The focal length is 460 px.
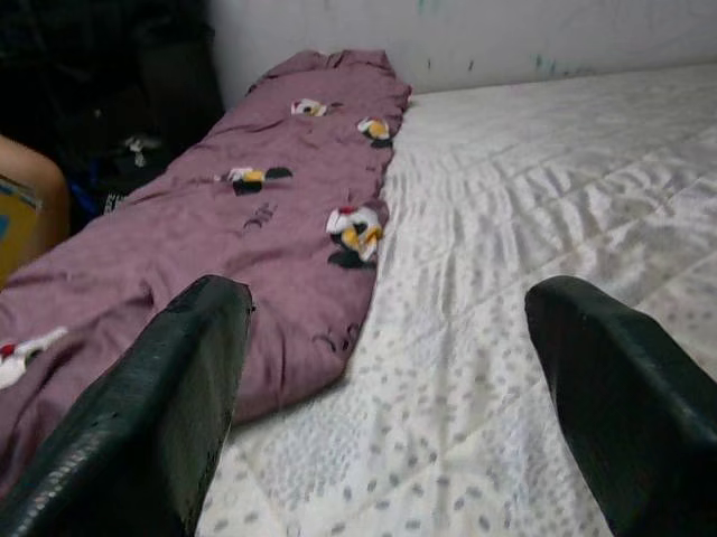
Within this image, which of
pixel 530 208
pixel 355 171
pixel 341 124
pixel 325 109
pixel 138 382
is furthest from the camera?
pixel 325 109

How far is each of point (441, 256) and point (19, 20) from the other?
1.189 metres

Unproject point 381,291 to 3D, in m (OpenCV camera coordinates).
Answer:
(0.024, 0.027, 0.475)

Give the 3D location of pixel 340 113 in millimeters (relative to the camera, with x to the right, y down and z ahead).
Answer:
(-45, -371, 1115)

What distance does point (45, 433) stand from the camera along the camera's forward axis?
302mm

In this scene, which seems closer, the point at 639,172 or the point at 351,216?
the point at 351,216

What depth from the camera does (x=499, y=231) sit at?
55.5 centimetres

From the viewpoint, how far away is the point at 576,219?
0.554 meters

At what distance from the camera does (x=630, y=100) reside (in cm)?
100.9

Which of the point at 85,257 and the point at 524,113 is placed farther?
the point at 524,113

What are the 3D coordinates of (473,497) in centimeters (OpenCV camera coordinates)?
(6.8, 13.7, 26.9)

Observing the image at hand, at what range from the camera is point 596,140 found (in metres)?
0.797

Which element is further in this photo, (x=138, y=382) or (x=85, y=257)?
(x=85, y=257)

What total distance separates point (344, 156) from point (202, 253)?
389mm

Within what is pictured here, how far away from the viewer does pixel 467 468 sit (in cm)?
28.6

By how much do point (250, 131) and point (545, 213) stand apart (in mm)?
764

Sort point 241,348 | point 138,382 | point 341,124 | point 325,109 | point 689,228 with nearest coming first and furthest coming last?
point 138,382 → point 241,348 → point 689,228 → point 341,124 → point 325,109

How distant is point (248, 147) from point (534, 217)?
64.1 cm

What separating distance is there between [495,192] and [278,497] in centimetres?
51.1

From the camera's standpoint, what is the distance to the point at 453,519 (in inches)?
10.23

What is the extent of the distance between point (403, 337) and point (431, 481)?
0.143 metres

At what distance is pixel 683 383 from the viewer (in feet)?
0.202

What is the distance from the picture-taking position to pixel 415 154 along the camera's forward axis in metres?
0.862
